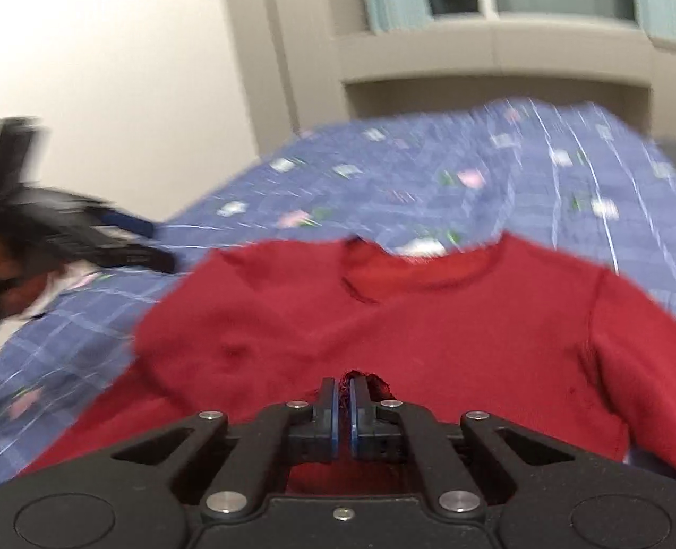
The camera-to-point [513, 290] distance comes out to 31.3 centimeters.
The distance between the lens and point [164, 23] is 138.4 centimeters.
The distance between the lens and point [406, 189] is 63.4 centimeters.
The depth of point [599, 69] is 117.6 centimeters.
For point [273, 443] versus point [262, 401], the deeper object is point [262, 401].
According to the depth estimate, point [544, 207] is 46.6 centimeters from the camera.
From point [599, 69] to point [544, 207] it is 127.8 centimeters.
